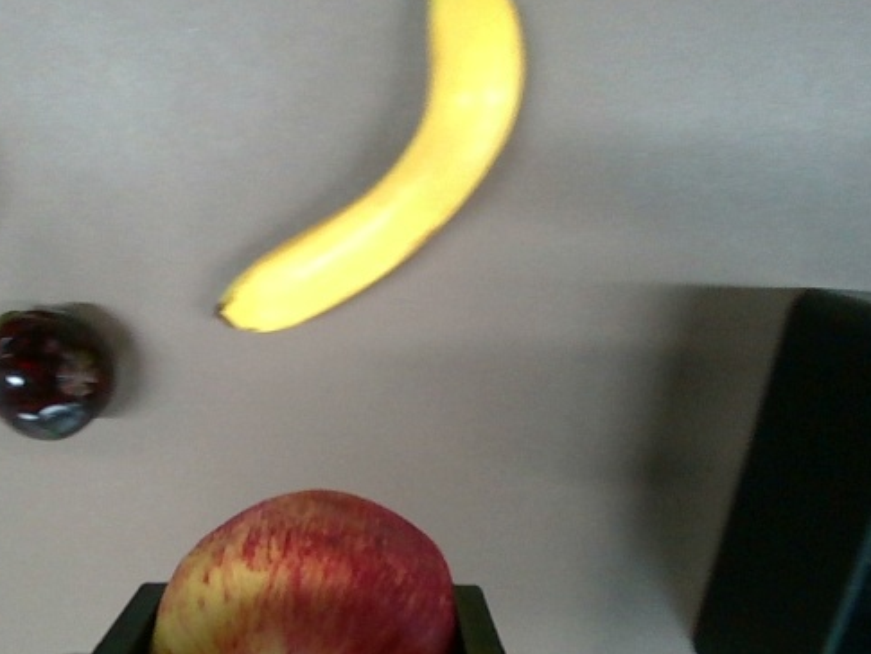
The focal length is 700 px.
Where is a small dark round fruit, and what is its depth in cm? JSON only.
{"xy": [45, 360], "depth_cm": 31.1}
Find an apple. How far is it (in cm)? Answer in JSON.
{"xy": [304, 642], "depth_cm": 12.3}
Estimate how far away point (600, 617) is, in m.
0.407
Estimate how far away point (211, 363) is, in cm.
35.9
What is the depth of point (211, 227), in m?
0.336
